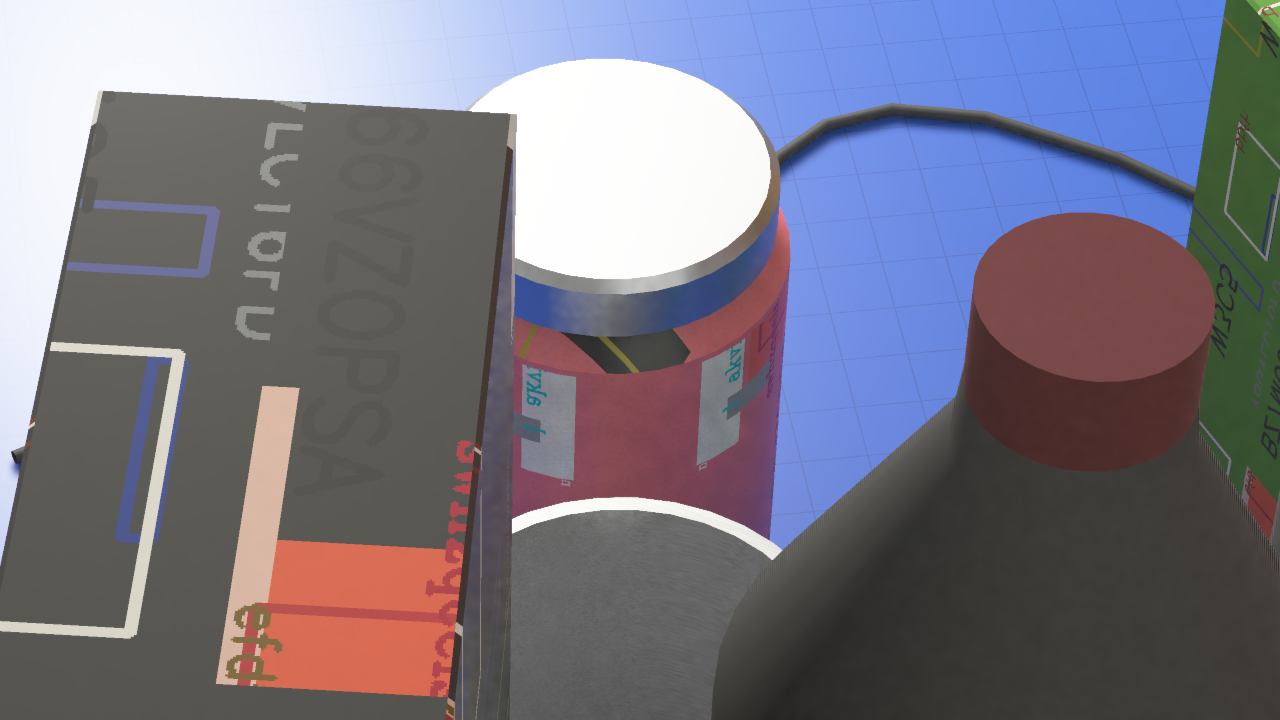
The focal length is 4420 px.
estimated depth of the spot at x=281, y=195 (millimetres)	569
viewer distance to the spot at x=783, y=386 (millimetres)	970
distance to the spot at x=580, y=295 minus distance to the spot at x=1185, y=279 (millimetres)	265
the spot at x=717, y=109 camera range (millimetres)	847
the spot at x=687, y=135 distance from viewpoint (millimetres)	842
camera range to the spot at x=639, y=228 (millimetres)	823
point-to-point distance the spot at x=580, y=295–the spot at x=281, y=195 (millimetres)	249
